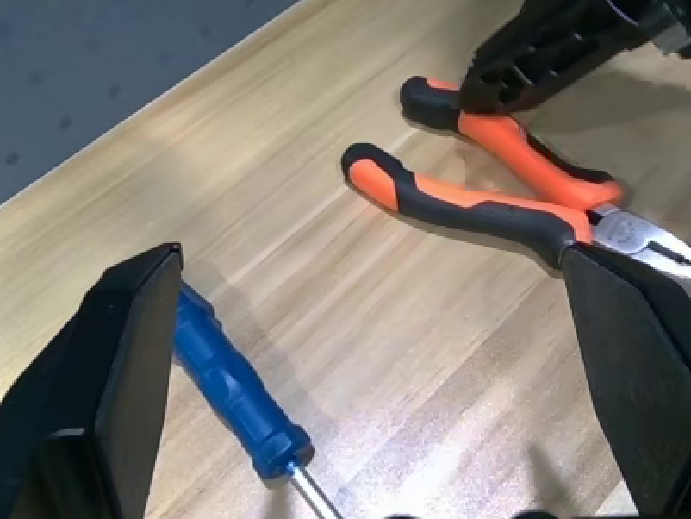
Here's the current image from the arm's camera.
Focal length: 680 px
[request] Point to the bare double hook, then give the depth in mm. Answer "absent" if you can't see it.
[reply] absent
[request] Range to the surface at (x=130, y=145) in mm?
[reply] about 292 mm
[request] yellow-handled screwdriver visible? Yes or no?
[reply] no
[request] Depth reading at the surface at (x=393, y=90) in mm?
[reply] about 294 mm
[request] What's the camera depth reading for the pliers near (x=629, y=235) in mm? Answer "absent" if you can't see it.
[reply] about 233 mm
